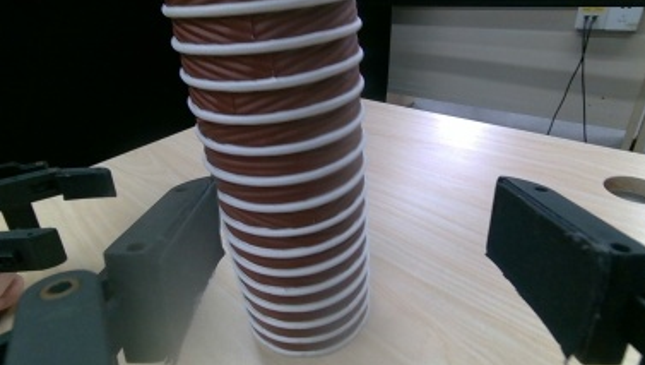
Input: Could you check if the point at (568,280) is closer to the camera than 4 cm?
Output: no
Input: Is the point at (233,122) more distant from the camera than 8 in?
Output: no
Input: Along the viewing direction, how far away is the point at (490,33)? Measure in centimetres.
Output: 147.1 cm
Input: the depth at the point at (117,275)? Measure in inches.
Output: 2.6 in
